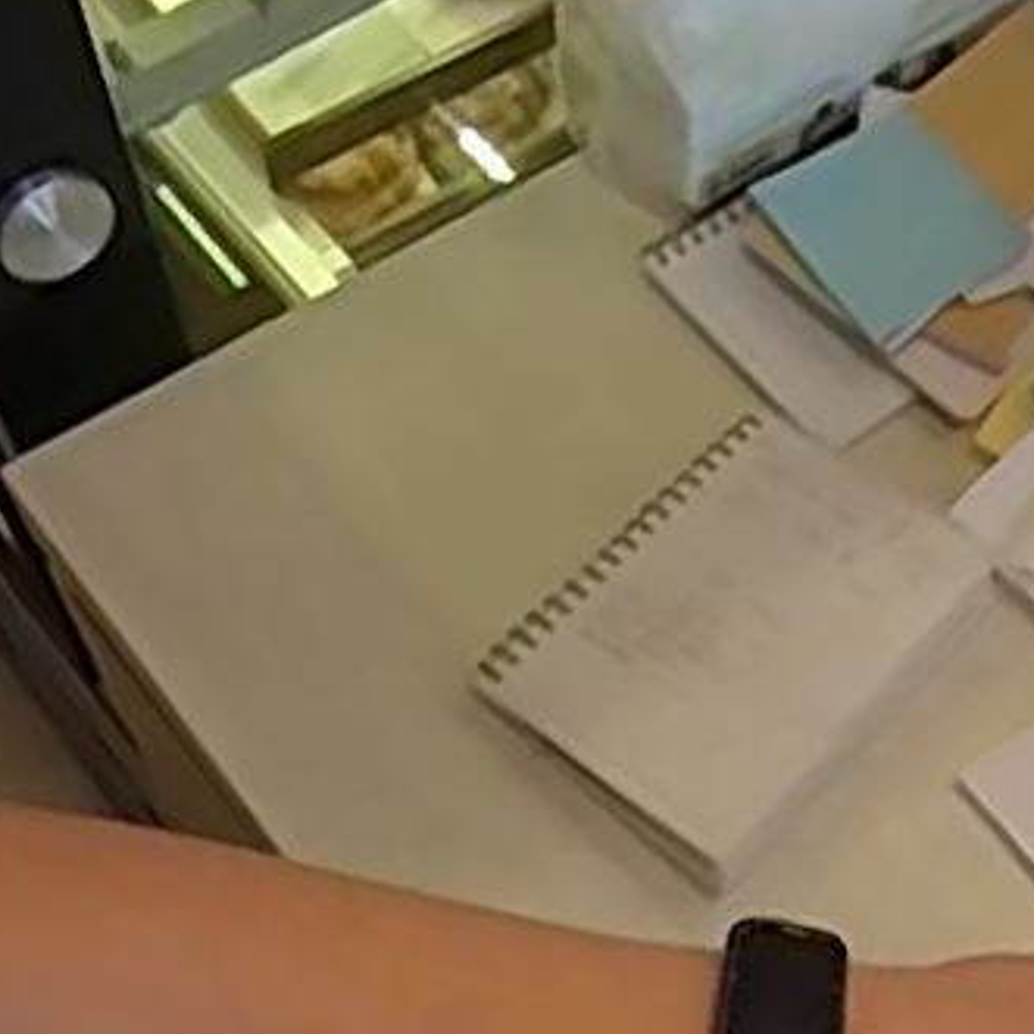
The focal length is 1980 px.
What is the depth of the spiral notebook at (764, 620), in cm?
64.9
